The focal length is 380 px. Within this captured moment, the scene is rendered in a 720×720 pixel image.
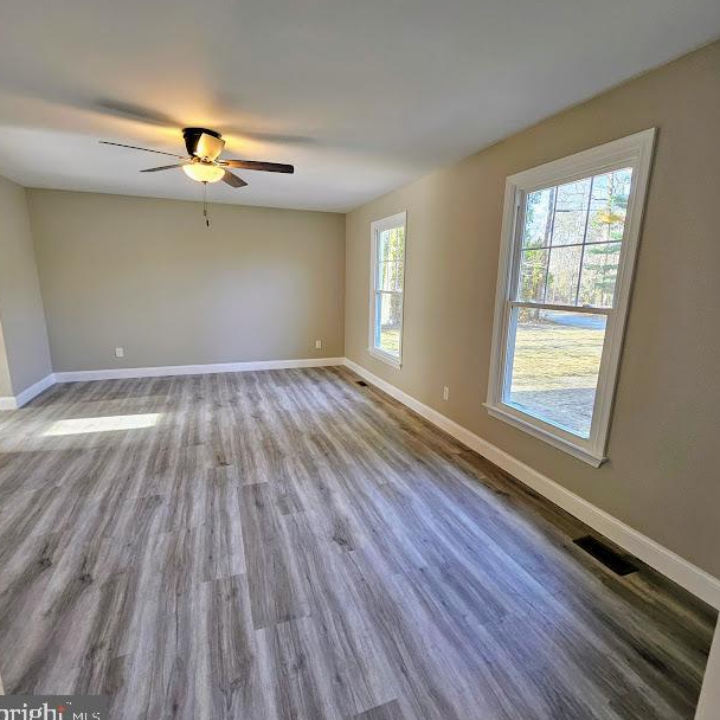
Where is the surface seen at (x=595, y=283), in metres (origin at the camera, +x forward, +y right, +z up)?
(2.20, 1.36, 0.44)

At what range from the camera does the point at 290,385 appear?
511 centimetres

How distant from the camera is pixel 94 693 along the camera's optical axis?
1.31 m

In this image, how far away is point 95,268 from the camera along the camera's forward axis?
4.97 meters

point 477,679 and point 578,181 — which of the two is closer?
point 477,679

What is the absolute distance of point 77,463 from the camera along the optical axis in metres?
2.92

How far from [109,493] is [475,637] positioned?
2.36 meters

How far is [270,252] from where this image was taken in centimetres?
565

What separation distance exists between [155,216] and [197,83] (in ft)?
11.8

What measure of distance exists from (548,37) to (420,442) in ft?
9.12

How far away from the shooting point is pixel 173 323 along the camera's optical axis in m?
5.40

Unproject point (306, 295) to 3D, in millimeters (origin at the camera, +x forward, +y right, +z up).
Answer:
(5948, -840, 1004)

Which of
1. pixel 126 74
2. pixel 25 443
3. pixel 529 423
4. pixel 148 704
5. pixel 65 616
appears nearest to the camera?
pixel 148 704

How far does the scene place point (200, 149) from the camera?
2615 mm

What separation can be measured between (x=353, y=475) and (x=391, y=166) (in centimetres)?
271

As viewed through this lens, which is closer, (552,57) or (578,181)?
(552,57)

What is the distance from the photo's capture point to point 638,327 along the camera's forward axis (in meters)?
1.96

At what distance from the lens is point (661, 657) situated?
4.80 ft

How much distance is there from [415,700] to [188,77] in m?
2.92

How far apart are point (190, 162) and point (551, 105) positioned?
239cm

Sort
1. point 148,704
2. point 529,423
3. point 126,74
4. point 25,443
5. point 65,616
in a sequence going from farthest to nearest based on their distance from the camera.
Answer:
point 25,443 → point 529,423 → point 126,74 → point 65,616 → point 148,704

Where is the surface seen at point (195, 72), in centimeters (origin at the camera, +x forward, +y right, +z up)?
(194, -83, 146)
